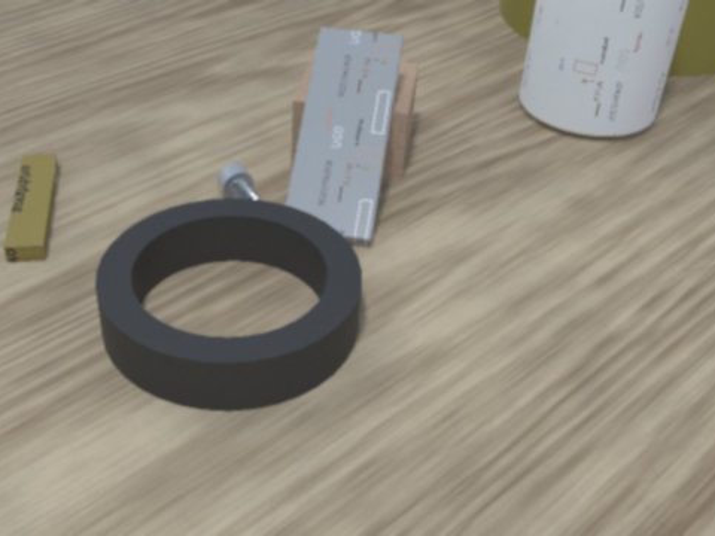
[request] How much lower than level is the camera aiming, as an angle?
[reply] 37 deg
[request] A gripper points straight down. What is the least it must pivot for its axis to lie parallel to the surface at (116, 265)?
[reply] 90 deg
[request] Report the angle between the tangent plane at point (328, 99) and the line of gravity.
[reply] 58 deg
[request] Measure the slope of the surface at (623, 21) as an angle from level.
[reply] 90 deg
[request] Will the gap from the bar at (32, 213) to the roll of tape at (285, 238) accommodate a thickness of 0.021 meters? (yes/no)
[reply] yes
